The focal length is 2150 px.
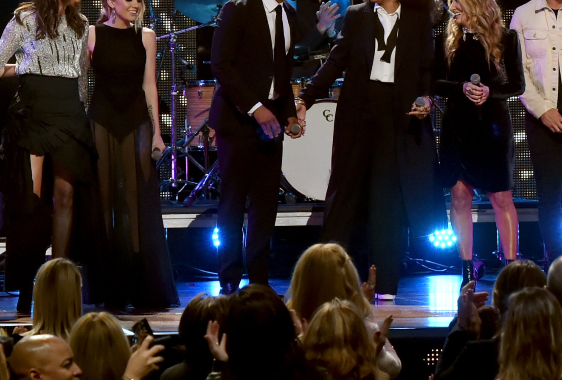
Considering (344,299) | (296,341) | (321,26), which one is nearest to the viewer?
(296,341)

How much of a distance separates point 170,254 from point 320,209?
171 cm

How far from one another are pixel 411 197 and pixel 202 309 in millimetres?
4635

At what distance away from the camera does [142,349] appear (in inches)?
269

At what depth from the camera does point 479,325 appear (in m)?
7.96

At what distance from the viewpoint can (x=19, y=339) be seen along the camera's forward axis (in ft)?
27.8

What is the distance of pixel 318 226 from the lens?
1629 cm

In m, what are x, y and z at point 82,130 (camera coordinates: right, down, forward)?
(-1.03, -0.31, 11.19)

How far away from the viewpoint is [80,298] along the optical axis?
7968 mm

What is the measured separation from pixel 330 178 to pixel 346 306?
5141 millimetres

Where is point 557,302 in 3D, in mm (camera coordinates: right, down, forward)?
(830, 339, 6442)

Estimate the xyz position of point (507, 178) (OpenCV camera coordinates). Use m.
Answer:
(1.28, -0.07, 12.14)

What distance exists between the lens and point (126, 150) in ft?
37.6

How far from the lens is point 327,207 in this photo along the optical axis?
1207cm

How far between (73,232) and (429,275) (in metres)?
4.47

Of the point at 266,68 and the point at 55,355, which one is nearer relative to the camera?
the point at 55,355

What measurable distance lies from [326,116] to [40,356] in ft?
35.3

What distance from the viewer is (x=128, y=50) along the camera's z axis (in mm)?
11364

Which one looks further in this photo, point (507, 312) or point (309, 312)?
point (309, 312)

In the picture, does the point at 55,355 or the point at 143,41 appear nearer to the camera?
the point at 55,355

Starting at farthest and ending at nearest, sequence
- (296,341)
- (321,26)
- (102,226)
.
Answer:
1. (321,26)
2. (102,226)
3. (296,341)

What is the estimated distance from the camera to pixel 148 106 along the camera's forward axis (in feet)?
37.9

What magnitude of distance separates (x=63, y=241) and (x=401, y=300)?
199 cm
